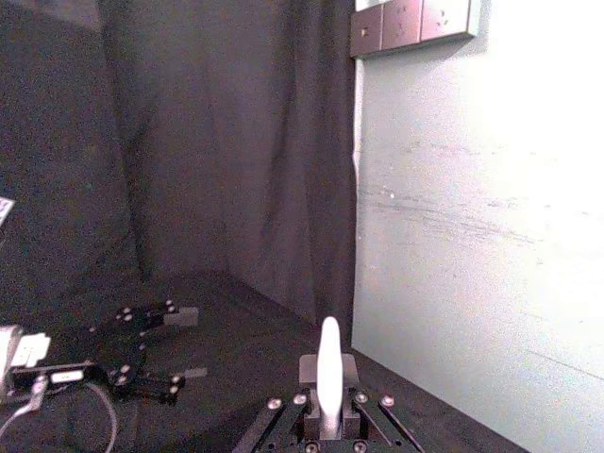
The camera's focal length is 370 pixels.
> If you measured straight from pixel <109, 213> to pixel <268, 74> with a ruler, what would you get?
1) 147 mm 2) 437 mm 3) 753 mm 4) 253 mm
2) 437 mm
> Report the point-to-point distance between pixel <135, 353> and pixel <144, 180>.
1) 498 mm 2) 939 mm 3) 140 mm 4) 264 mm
1) 498 mm
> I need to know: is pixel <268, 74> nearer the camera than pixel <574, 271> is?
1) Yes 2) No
2) No
